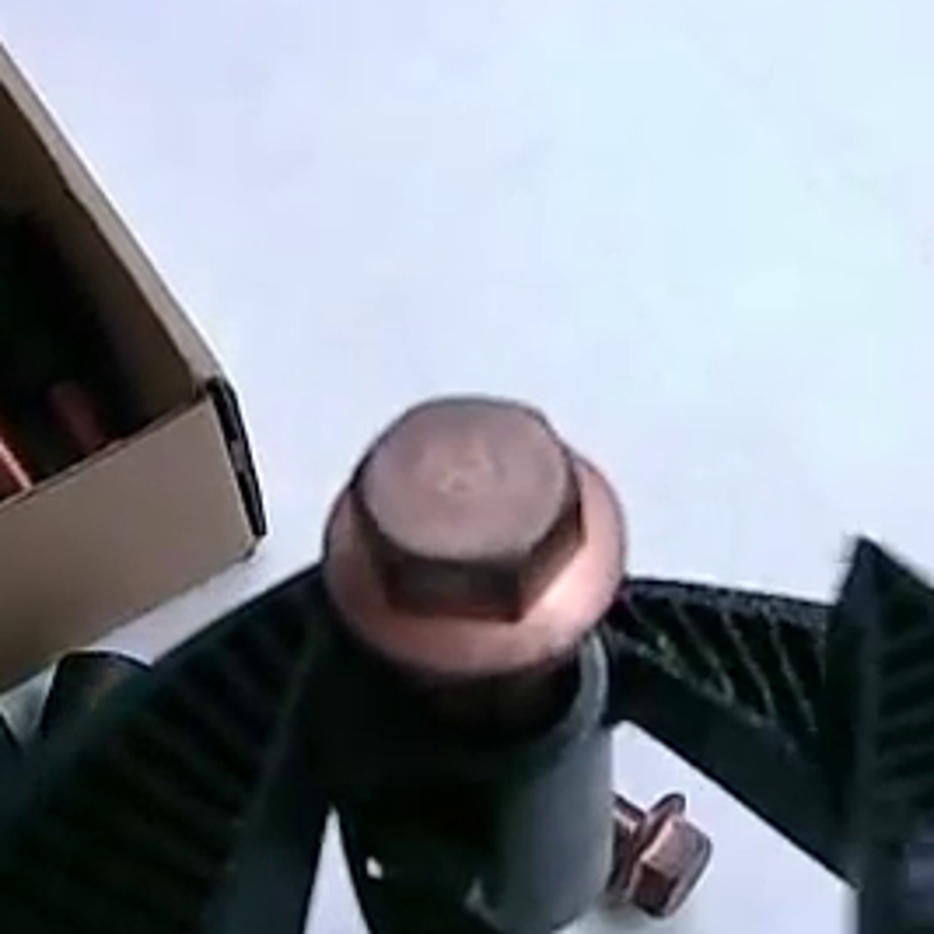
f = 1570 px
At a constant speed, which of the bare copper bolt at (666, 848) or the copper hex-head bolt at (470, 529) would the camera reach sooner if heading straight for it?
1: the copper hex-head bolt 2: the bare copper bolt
1: the copper hex-head bolt
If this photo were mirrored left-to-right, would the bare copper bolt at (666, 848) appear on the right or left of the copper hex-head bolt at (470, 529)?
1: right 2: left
2: left
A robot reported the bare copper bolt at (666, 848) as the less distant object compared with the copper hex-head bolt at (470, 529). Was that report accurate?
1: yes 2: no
2: no
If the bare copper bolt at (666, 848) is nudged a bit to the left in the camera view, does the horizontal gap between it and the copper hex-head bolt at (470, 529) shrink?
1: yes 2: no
1: yes
